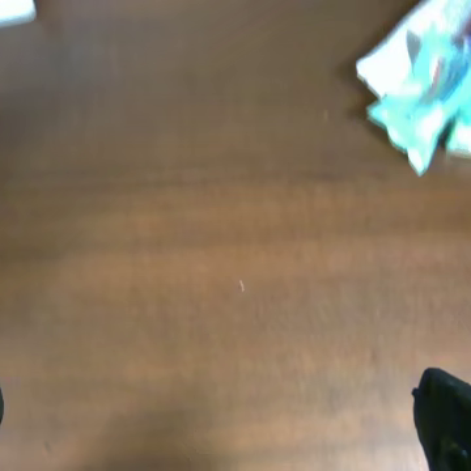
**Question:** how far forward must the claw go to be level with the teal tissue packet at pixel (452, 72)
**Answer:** about 37.4 cm

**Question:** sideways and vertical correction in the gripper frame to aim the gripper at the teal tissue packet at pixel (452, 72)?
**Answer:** right: 24.1 cm and up: 4.4 cm

